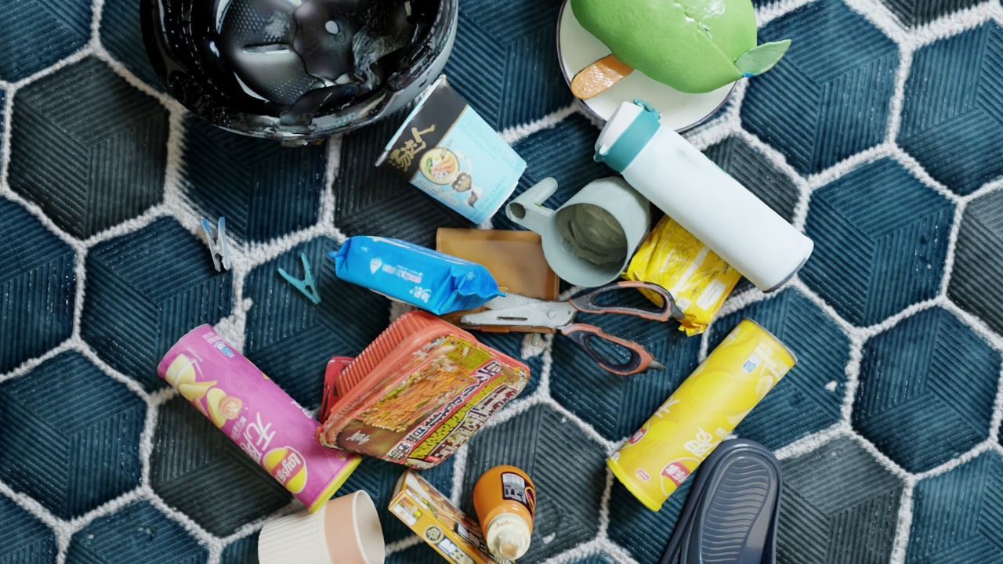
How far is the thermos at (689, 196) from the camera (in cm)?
68.9
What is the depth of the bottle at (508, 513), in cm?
71.0
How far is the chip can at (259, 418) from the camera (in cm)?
72.2
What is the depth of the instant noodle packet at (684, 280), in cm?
74.5
